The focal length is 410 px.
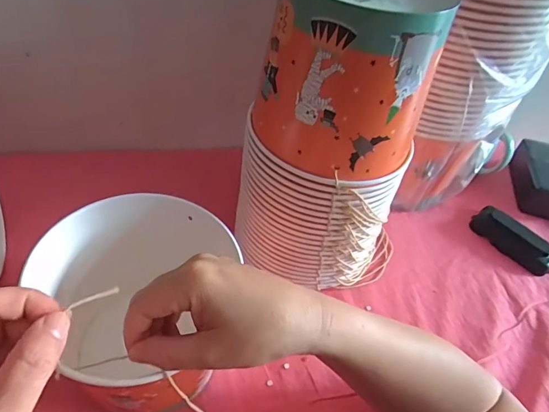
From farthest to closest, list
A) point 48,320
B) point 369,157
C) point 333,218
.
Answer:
point 333,218, point 369,157, point 48,320

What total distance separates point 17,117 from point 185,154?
20.7cm

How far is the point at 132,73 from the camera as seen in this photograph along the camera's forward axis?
50.6 centimetres

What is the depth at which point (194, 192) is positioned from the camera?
51.1cm

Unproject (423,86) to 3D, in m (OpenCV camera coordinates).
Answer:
(0.118, -0.094, 0.328)

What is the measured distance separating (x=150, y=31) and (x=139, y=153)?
0.497 feet

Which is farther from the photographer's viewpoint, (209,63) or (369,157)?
(209,63)

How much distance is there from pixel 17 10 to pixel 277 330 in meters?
0.49

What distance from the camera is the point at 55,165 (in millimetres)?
500

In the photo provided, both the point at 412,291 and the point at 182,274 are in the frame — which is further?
the point at 412,291

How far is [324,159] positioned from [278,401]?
0.23m

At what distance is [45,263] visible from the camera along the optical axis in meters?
0.31

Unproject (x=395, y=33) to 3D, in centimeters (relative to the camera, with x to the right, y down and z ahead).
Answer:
(8.0, -11.5, 27.5)

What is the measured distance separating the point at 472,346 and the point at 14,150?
0.58 metres

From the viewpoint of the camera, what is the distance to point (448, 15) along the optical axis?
29.4 cm

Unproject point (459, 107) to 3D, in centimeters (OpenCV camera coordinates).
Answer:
(19.3, -10.3, 43.8)

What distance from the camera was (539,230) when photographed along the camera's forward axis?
584 mm

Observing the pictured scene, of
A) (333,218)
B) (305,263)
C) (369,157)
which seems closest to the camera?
(369,157)

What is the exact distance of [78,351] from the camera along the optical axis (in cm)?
37.2

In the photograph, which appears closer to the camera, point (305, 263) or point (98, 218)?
point (98, 218)

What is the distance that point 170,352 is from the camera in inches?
9.20

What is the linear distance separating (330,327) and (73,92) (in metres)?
0.44

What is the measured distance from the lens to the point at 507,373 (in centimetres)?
44.0
